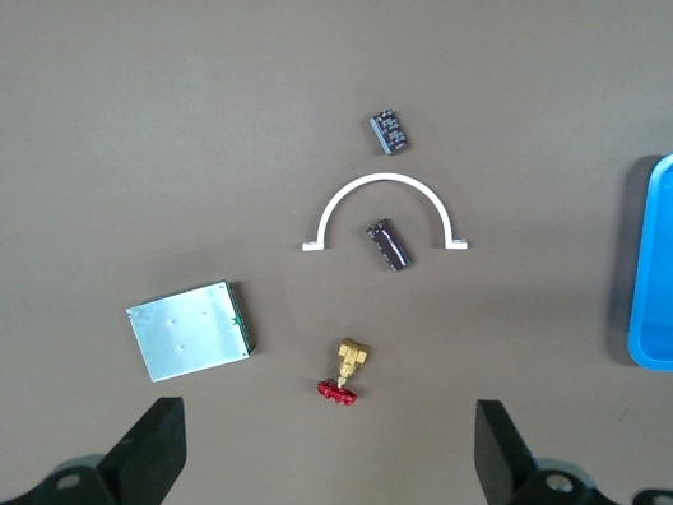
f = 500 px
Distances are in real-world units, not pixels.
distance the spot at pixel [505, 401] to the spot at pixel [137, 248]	51.5 cm
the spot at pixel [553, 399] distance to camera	63.1 cm
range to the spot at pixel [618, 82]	56.3 cm
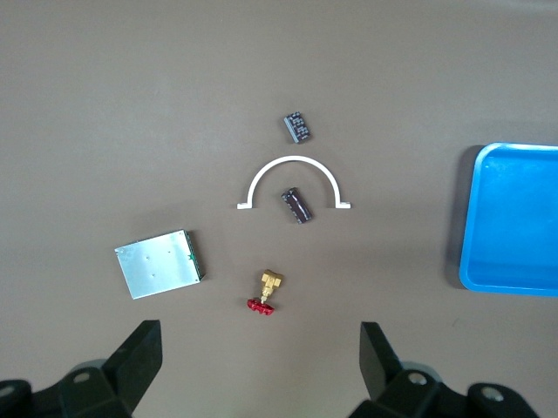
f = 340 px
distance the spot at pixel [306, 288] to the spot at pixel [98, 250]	39.8 cm
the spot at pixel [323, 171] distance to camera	60.5 cm
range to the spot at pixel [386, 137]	59.5 cm
